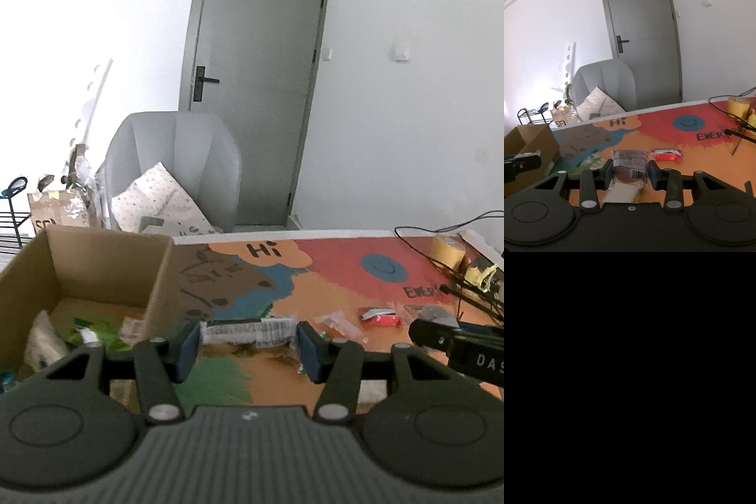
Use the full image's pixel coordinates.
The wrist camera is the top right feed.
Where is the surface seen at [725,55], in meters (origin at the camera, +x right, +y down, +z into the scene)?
(0.700, -0.523, 0.796)

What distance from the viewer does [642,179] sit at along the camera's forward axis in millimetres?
118

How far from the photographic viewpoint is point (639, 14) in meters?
1.41

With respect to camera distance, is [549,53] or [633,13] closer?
[633,13]

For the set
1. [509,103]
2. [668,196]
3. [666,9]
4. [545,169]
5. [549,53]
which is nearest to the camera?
[668,196]

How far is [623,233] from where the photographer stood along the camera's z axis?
4.0 centimetres

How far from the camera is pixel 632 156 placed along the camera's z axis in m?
0.14

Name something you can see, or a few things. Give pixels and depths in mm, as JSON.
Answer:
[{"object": "counter", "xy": [705, 165], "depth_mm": 256}, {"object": "cardboard box", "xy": [530, 141], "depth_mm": 255}, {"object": "barcode label", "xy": [631, 166], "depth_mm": 123}, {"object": "red bar", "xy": [668, 154], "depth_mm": 280}]

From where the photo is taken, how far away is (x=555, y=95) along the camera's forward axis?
162.1cm

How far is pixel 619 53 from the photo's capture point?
1.65 metres

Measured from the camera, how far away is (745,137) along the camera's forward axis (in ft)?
0.91

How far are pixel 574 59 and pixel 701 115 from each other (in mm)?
1732

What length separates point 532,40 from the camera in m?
1.41

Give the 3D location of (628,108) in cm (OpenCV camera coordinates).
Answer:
(-0.7, -11.9, 100.4)

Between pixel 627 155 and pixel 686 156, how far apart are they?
199 mm

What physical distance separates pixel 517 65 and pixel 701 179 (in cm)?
247.7

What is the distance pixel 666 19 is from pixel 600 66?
1.21 m

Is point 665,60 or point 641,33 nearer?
point 641,33
